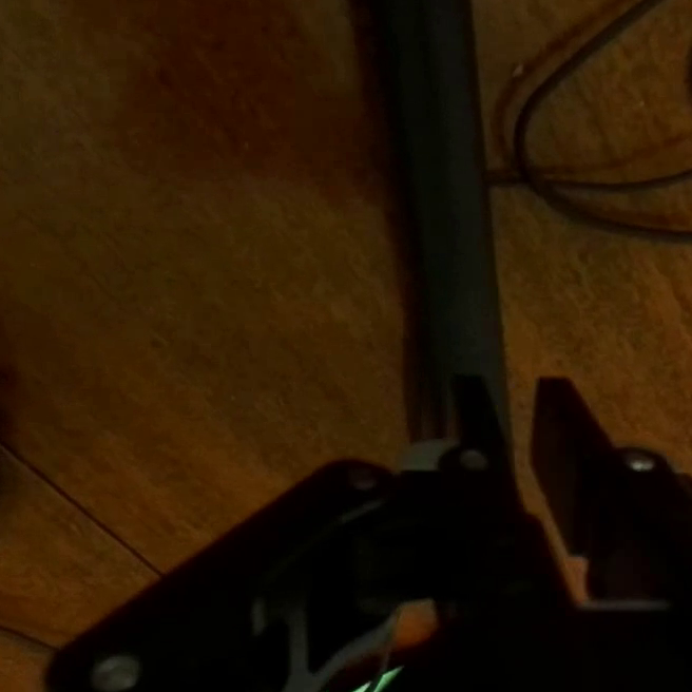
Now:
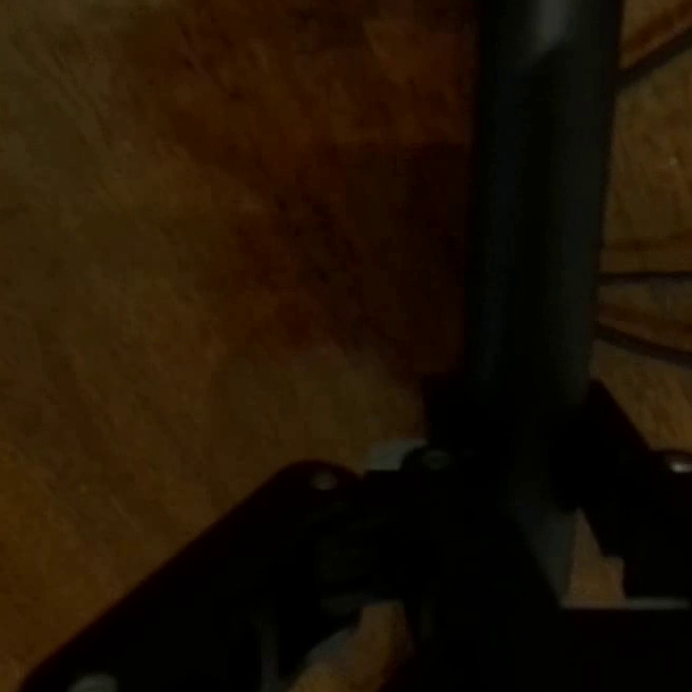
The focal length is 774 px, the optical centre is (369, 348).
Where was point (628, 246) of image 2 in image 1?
[612, 169]
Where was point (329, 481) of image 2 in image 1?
on the gripper
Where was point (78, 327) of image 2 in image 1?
[221, 282]
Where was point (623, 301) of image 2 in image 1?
[611, 209]
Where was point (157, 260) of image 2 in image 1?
[275, 225]
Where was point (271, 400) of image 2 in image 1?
[362, 315]
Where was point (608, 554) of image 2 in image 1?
on the gripper
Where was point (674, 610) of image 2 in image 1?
on the gripper
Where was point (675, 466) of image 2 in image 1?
on the gripper
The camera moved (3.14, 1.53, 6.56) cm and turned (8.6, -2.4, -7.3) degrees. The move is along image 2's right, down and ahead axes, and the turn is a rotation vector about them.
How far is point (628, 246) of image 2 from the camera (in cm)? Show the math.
In image 1: (612, 169)
Lens distortion: small
With the camera's turn undone = (612, 169) rotated by (-8.6, 2.4, 7.3) degrees = (656, 320)
Parallax in y = 320 - 246 = 74 px
Pixels from centre = 320 - 348 = -28 px
Depth = (focal length × move down - pixels from centre × move ahead) / parallax = (774 × 1.53 - (-28) × 6.56) / 74 = (1184.22 - (-183.68)) / 74 = 1367.9 / 74 = 18.5 cm
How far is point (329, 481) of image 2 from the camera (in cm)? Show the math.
In image 1: it moves with the camera, so can't triangulate
Depth by eye ≈ 12.0 cm
